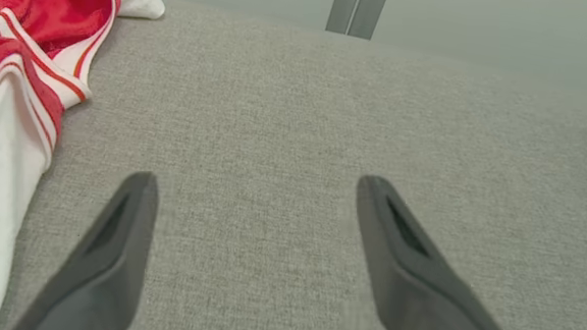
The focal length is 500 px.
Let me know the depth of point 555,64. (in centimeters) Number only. 80.7
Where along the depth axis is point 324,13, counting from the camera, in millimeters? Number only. 754
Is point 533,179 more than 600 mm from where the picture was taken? no
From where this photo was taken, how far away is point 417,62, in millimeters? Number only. 434
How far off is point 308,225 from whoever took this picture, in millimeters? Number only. 236
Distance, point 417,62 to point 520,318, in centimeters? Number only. 25.7
